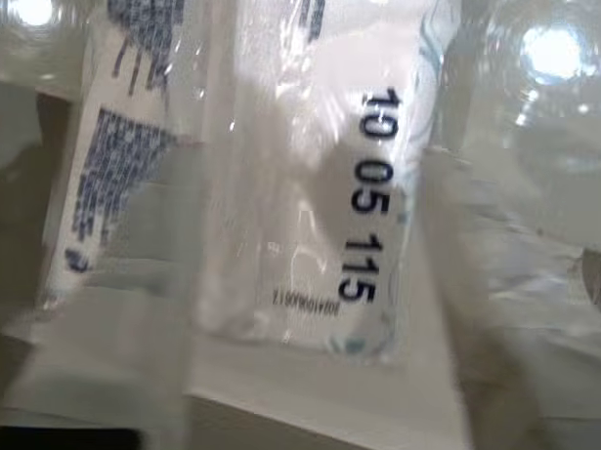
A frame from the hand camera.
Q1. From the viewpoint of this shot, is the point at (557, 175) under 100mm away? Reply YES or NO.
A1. NO

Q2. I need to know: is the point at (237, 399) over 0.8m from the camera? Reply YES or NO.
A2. NO

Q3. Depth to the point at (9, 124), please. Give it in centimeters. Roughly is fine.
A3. approx. 43cm

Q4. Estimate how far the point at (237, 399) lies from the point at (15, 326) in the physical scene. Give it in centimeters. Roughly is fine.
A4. approx. 17cm

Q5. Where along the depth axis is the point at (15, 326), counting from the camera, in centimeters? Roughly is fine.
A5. approx. 46cm

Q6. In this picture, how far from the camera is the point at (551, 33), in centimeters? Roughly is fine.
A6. approx. 21cm

